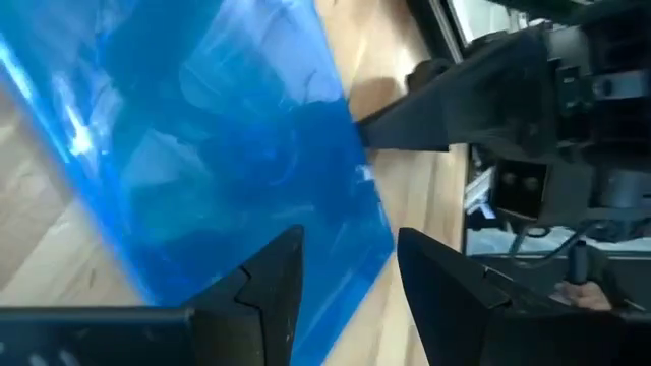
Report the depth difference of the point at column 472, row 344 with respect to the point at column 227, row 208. About -5.8 centimetres
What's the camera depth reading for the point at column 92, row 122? About 9.0 centimetres
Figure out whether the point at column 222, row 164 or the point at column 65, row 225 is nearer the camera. The point at column 65, row 225
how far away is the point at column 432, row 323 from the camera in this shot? About 8.0 centimetres
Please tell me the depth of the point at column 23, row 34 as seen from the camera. About 8.1 centimetres
